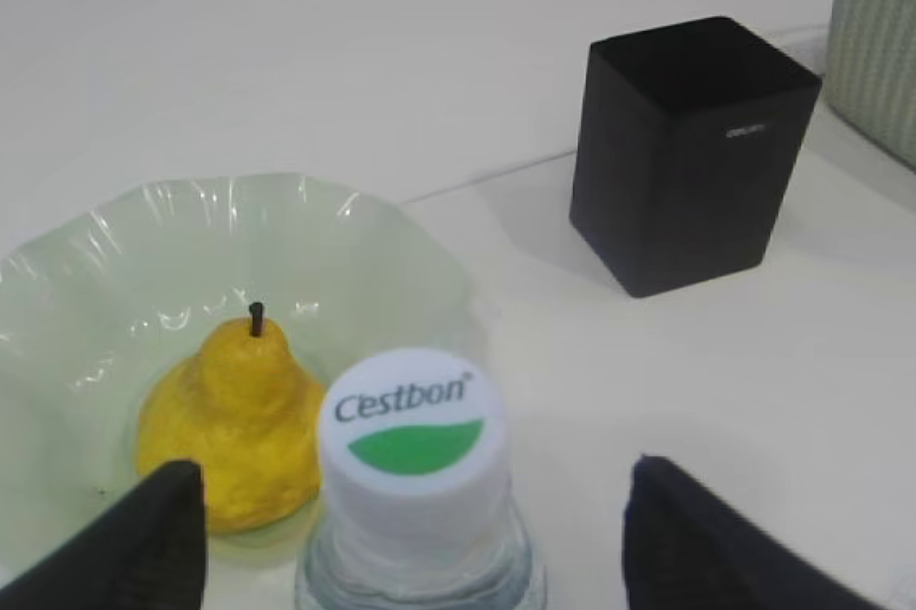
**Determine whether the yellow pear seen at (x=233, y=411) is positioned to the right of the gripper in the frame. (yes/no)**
No

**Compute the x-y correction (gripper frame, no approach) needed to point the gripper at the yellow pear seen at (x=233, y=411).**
Left by 0.059 m, down by 0.056 m

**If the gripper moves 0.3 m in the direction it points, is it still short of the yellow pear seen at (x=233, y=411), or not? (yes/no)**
No

